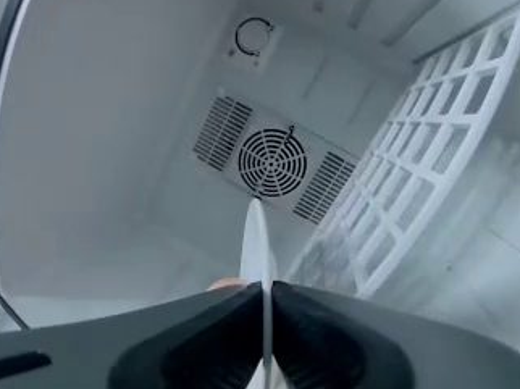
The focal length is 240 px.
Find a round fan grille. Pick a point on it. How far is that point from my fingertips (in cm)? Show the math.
Where the fingertips would meet: at (256, 279), depth ≈ 10.7 cm
Round fan grille: at (273, 162), depth ≈ 27.8 cm
Ahead = object depth − fingertip depth = 27.8 − 10.7 = 17.1 cm
Right of the fingertips ≈ 0.9 cm
Down from the fingertips ≈ -5.6 cm
Straight-line distance = √(ahead² + right² + down²) = √(17.1² + 0.9² + (-5.6)²) = 18.0 cm
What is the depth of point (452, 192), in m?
0.260
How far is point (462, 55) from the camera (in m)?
0.136
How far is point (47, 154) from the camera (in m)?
0.137
